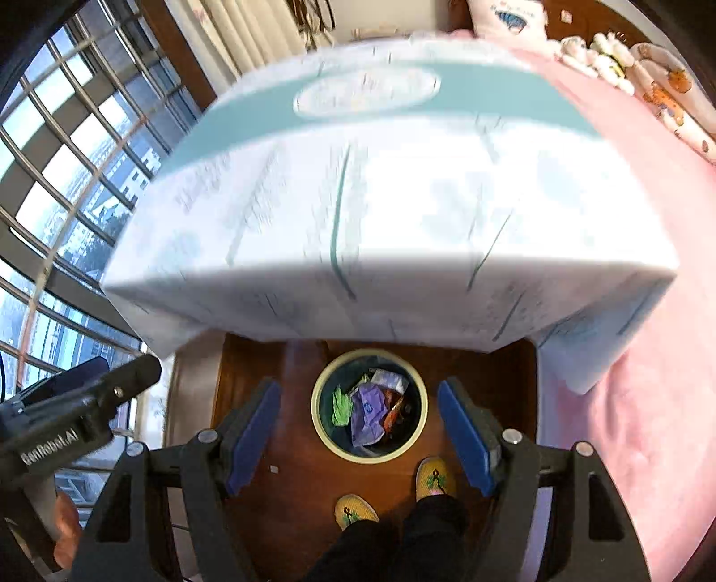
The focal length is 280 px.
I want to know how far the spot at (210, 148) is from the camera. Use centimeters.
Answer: That's 30.7cm.
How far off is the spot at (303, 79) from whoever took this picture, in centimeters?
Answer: Estimated at 35.0cm.
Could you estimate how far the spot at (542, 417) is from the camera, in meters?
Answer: 0.416m from the camera.
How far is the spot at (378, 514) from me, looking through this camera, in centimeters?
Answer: About 64.6cm.
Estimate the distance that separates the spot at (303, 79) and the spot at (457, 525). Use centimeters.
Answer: About 97.4cm apart.
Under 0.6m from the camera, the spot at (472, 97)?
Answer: yes
